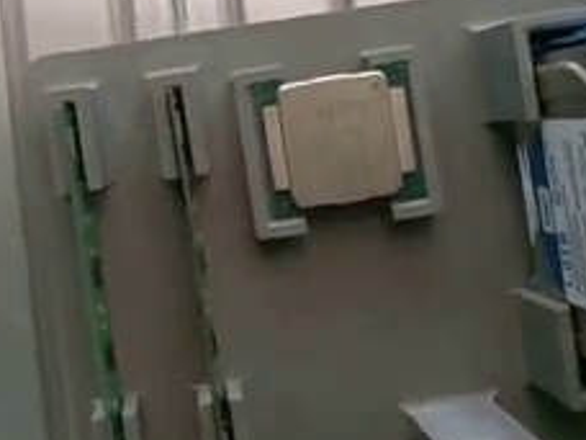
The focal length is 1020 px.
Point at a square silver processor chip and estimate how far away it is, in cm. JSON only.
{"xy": [337, 129], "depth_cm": 34.5}
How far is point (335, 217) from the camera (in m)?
0.358
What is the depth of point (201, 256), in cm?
35.4
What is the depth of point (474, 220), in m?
0.358
